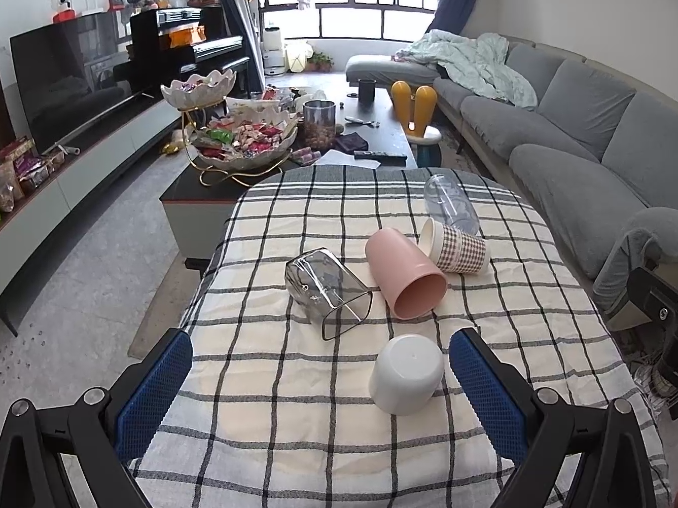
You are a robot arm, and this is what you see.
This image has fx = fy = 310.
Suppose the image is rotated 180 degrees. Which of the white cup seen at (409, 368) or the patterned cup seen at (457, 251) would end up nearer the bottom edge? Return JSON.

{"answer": "the patterned cup"}

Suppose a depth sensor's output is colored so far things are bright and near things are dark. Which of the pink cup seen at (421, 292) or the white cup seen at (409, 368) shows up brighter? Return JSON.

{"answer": "the pink cup"}

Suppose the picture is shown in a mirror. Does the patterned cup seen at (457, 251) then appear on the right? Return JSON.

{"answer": "no"}

